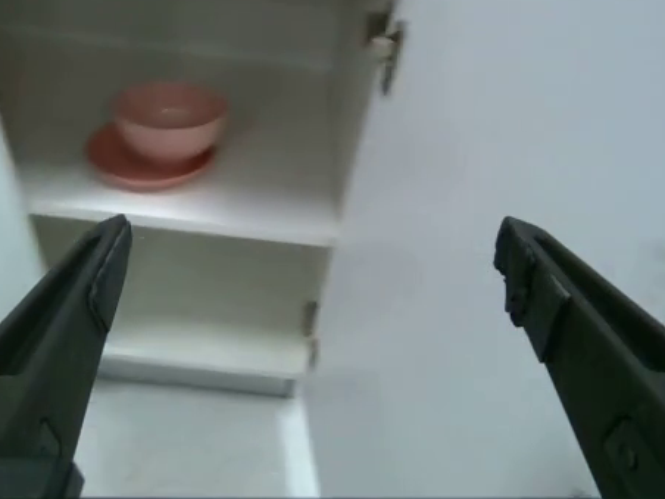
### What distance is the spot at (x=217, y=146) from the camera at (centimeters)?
64.0 cm

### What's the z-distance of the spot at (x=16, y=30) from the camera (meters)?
0.772 m

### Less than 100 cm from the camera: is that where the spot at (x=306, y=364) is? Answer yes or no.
yes

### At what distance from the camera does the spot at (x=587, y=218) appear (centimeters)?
20.2 cm

